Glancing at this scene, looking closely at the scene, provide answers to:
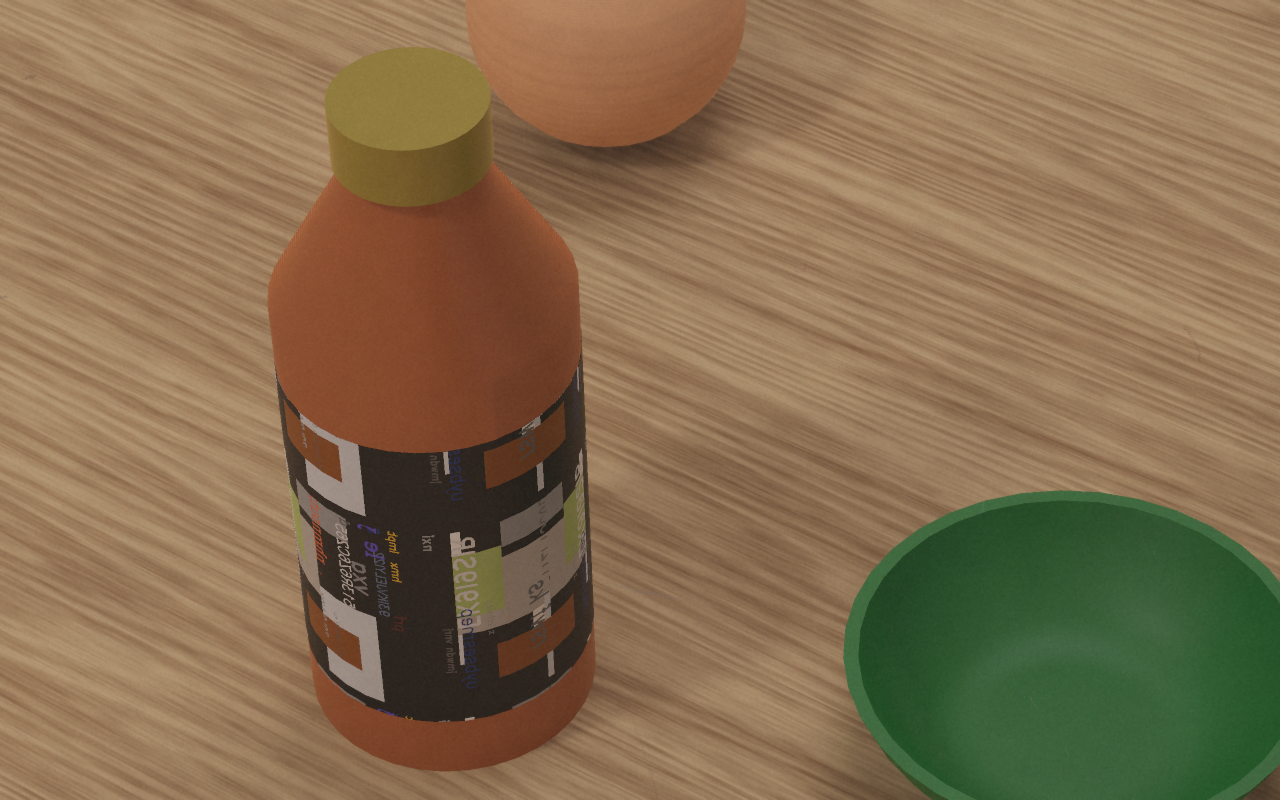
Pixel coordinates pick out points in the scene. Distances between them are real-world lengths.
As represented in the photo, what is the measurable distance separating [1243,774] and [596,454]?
0.17 metres

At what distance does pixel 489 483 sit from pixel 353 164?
0.07m

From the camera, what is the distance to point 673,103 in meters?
0.86

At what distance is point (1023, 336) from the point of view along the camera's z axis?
84.2cm

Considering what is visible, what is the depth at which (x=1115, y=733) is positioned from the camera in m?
0.75

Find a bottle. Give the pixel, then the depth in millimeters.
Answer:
(434, 429), 685 millimeters

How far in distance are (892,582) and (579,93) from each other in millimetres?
164

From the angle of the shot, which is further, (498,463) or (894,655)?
(894,655)

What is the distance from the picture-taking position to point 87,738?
0.76 metres

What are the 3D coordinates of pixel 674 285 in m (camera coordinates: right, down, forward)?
(0.008, -0.026, 0.857)

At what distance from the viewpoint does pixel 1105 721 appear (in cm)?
75.1

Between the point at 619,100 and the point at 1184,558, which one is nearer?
the point at 1184,558

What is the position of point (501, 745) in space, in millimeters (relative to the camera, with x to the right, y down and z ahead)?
(-28, 70, 748)

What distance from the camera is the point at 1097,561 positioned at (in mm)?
768

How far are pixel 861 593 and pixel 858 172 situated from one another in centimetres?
16.7

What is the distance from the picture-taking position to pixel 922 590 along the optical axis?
2.490 ft

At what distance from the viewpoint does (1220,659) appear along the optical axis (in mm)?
753

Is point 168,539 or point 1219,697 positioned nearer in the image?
point 1219,697
